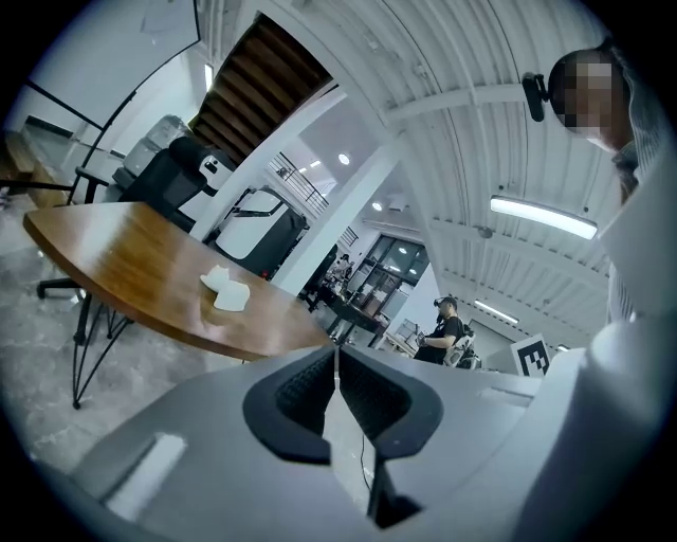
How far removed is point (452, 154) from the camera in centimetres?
136.4

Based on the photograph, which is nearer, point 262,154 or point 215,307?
point 215,307

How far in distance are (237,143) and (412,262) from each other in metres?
6.768

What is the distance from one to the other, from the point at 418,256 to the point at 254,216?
6.479 meters

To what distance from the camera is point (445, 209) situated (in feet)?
7.091

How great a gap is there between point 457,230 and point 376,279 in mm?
4891

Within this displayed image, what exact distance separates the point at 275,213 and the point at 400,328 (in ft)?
17.923

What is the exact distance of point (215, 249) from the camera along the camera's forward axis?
137.9 centimetres

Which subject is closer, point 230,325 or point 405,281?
point 230,325

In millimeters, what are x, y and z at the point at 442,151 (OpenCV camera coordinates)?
(1231, -1388, 1423)

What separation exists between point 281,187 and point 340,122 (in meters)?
3.124

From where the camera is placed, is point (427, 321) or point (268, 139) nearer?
point (268, 139)

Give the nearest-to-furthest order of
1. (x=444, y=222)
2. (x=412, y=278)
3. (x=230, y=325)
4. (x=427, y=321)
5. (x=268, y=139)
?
(x=230, y=325) → (x=268, y=139) → (x=444, y=222) → (x=427, y=321) → (x=412, y=278)

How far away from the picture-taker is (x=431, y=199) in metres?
2.203

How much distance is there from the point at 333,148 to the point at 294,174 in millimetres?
1971

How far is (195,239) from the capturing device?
0.592 m

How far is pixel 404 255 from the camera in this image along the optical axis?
6.765 m

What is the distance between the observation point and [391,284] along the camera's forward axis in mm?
6583

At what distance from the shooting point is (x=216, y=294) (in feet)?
1.303

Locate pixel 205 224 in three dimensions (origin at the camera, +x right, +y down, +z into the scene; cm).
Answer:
(-109.7, -37.6, 108.6)

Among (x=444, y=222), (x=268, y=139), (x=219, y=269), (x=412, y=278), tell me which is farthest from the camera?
(x=412, y=278)

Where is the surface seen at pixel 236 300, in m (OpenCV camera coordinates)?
(-0.277, 0.082, 0.392)

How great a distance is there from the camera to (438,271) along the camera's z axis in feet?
11.777
